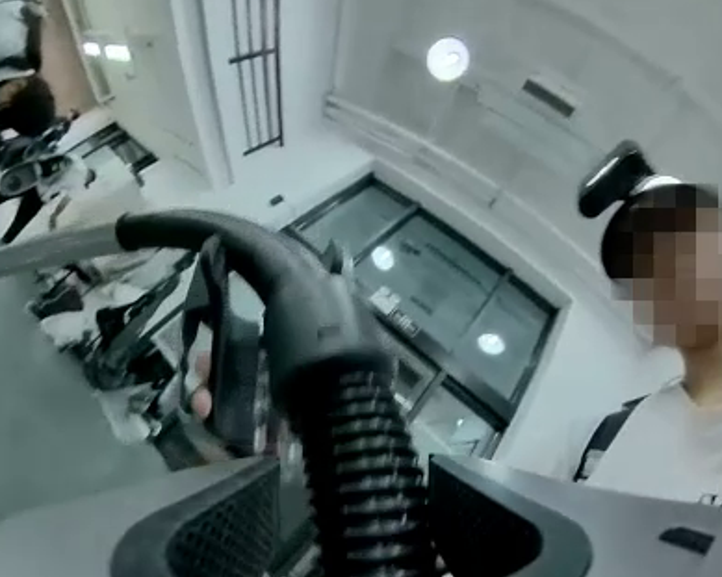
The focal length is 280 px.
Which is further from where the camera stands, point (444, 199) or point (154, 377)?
point (444, 199)

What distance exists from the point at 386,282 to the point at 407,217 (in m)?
1.239

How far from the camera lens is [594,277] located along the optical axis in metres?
3.348

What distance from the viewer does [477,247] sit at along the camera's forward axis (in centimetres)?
419.5

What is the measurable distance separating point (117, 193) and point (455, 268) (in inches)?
184.31

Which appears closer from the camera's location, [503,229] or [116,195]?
[116,195]

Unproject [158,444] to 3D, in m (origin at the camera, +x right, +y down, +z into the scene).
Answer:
(-2.007, 1.489, 2.152)

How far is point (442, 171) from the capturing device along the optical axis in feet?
13.488

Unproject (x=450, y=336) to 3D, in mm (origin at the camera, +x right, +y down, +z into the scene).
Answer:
(1122, 595, 3409)

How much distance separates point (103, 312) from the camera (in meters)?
2.071

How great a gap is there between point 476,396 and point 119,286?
3.925m

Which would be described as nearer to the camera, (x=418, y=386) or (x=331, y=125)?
(x=418, y=386)

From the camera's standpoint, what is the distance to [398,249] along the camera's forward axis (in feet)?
13.260

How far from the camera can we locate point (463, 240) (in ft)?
13.927

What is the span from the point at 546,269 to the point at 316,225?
3418mm

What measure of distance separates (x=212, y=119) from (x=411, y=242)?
3.109 m

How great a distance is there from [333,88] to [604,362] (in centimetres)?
591.7

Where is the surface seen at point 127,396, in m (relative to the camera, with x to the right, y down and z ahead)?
(-2.113, 0.916, 1.976)

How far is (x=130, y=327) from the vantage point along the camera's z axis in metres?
2.264

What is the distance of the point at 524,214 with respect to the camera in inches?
143.65

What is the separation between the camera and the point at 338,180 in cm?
408.2
